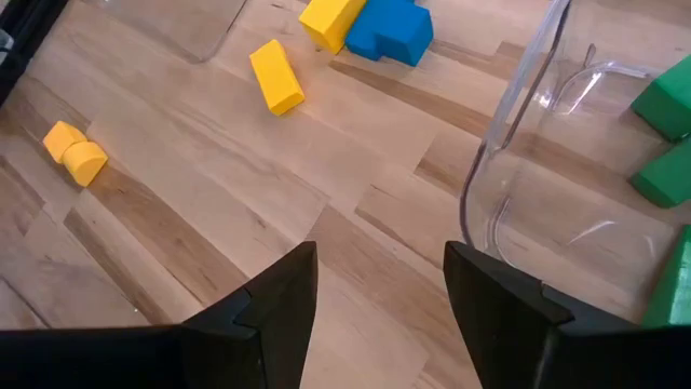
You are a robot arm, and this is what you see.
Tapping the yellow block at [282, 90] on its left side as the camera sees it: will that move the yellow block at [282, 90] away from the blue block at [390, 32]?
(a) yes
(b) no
(b)
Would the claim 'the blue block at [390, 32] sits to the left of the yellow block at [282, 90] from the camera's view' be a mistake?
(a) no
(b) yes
(b)
